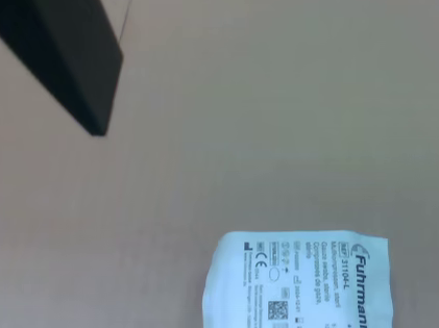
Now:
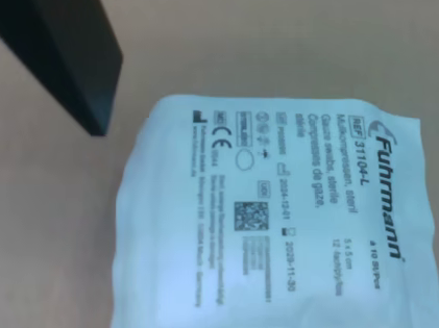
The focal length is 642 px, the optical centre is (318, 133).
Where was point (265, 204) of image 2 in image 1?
[286, 302]
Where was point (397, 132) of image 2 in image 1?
[371, 250]
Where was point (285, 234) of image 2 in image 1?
[297, 321]
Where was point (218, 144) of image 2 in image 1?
[259, 264]
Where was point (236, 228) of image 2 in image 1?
[269, 318]
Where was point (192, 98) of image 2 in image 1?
[244, 233]
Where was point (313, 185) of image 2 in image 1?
[315, 290]
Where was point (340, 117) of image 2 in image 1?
[333, 243]
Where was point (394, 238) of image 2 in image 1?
[364, 321]
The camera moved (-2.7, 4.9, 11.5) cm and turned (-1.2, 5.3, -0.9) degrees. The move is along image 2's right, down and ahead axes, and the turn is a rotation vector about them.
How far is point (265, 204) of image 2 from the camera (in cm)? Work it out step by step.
Match in image 1: (286, 302)
Lens distortion: small
Corrected for the turn = (286, 302) rotated by (1.2, -5.3, 0.9) degrees = (224, 288)
Disparity in y = 288 - 204 = 84 px
Pixels from centre = 288 - 133 = 155 px
Depth = (focal length · move down - pixels from centre · move ahead) / disparity = (642 · 4.9 - 155 · 11.5) / 84 = (3145.8 - 1782.5) / 84 = 1363.3 / 84 = 16.2 cm
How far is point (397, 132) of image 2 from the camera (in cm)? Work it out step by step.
Match in image 1: (371, 250)
Lens distortion: small
Corrected for the turn = (371, 250) rotated by (1.2, -5.3, 0.9) degrees = (310, 236)
Disparity in y = 236 - 132 = 104 px
Pixels from centre = 236 - 133 = 103 px
Depth = (focal length · move down - pixels from centre · move ahead) / disparity = (642 · 4.9 - 103 · 11.5) / 104 = (3145.8 - 1184.5) / 104 = 1961.3 / 104 = 18.9 cm
